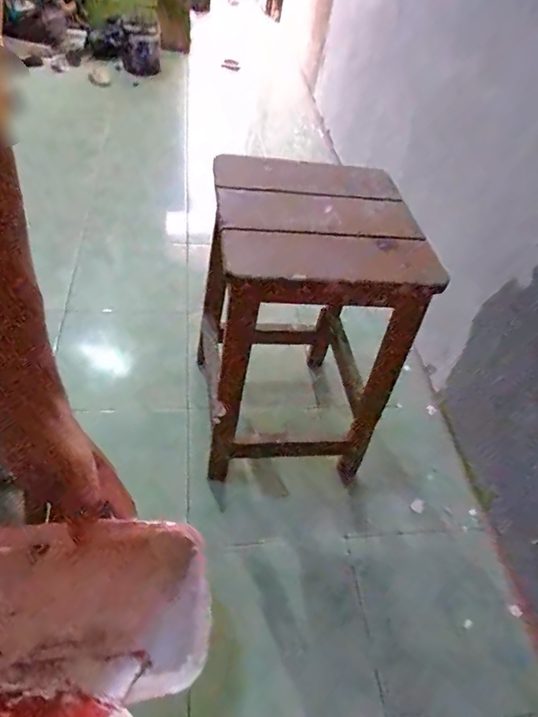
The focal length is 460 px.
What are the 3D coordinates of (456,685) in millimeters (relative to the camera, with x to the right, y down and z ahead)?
(307, 536, 757)

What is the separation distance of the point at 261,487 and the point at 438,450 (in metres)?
0.41

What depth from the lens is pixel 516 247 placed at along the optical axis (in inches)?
22.68

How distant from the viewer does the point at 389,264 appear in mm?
652

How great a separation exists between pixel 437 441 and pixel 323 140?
1.47 m

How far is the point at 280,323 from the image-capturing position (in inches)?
42.96

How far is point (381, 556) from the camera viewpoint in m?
0.89

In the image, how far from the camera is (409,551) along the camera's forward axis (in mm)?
892

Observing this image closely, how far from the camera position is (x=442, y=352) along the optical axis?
3.430ft

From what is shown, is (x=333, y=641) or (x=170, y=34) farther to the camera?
(x=170, y=34)

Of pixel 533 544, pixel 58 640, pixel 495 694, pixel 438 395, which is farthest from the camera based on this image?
pixel 438 395

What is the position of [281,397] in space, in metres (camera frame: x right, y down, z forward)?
(0.031, 0.095, 1.137)

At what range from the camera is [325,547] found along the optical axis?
2.913 feet

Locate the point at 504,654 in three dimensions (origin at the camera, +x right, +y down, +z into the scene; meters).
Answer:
(0.394, 0.496, 0.775)

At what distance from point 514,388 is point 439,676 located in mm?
536

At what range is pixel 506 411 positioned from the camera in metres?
0.96

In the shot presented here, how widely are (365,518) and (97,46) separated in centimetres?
212.5

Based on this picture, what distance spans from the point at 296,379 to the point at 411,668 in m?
0.60

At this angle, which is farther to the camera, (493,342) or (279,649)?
(493,342)

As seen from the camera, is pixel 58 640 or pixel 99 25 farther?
pixel 99 25

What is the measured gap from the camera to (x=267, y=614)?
2.662 ft

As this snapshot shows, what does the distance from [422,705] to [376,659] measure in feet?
0.29

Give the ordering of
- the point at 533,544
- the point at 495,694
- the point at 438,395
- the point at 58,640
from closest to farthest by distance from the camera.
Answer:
the point at 58,640 < the point at 495,694 < the point at 533,544 < the point at 438,395
